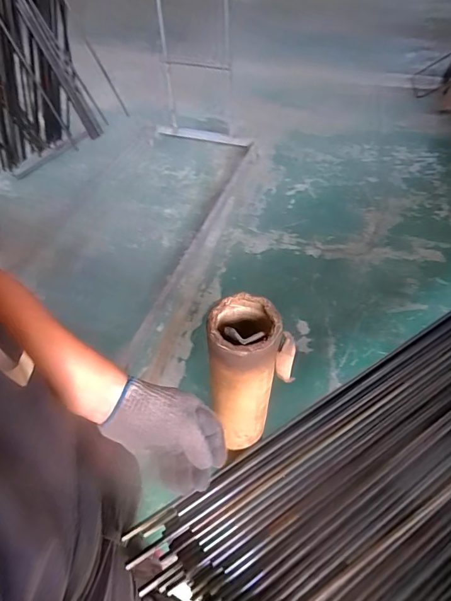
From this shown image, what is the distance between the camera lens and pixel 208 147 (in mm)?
2654

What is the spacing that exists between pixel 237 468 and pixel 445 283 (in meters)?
1.625

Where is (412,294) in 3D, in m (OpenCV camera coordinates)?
(0.883, -0.028, 1.841)

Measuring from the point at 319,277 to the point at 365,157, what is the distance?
1.106m

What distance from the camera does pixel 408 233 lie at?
2.063m

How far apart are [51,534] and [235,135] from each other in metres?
2.627

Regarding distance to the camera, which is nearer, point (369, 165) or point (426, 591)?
point (426, 591)

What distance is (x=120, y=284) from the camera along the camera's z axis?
2.002m

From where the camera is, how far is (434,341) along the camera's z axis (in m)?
0.779

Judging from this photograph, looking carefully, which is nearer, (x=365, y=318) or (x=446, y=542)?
(x=446, y=542)

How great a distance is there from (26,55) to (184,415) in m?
1.358

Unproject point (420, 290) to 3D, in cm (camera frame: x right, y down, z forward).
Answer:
(92.5, -4.9, 184.9)

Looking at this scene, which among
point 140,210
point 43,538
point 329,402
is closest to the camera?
point 43,538

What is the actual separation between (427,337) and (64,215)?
2.166 m

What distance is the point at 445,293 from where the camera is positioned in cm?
180.0

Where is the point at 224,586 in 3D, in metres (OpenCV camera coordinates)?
(-0.001, 0.384, 0.523)

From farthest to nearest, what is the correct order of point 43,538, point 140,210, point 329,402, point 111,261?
point 140,210 > point 111,261 > point 329,402 > point 43,538

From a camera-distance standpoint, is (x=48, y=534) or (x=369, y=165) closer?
(x=48, y=534)

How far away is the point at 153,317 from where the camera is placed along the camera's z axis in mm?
1658

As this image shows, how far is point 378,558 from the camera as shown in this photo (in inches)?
21.44

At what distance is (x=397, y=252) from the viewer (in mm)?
2002

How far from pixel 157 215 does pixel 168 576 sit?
6.543 ft

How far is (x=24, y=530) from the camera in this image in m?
0.257
